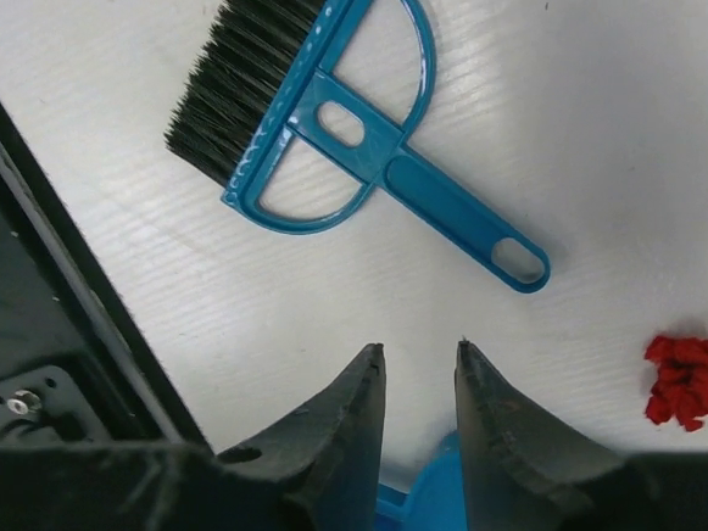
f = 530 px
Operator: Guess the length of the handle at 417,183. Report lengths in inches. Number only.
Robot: 3.0
